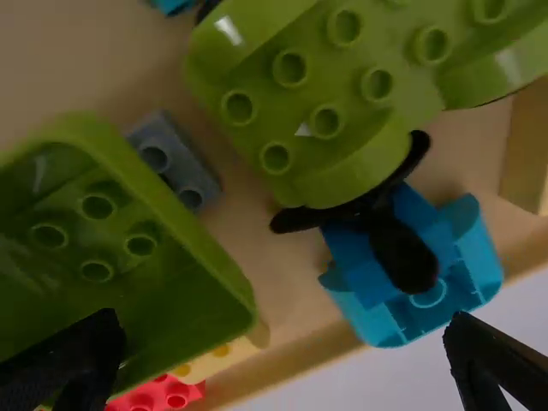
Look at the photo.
- L/R offset from the gripper to the green tub block at [181, 283]: left: 32mm
- gripper aim correction toward the blue block at [356, 267]: right: 21mm / up: 17mm
- the green tub block at [181, 283] offset above or below gripper aim (wrist camera): up: 5mm
